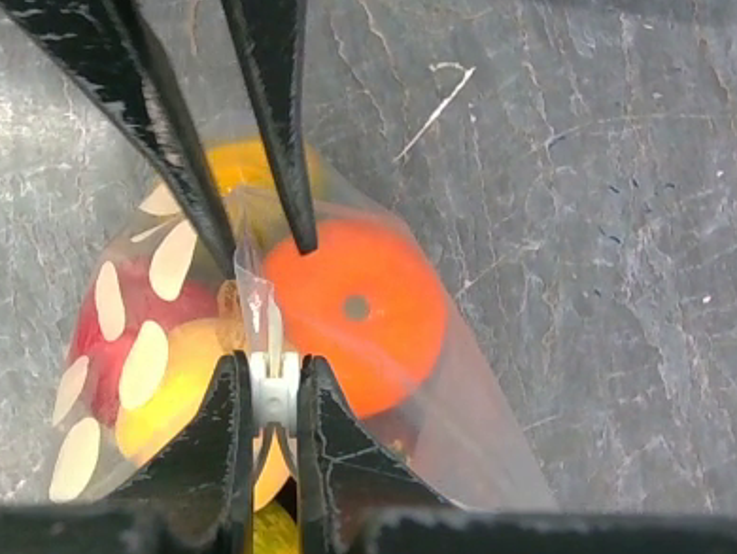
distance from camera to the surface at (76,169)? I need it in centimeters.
~35 centimeters.
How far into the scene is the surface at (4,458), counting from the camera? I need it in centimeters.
~34 centimeters.
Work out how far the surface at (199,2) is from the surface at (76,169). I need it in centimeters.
~11 centimeters.
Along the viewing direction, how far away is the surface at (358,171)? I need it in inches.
~15 inches.
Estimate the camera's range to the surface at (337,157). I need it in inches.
~15 inches.
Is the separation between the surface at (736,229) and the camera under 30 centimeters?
No.
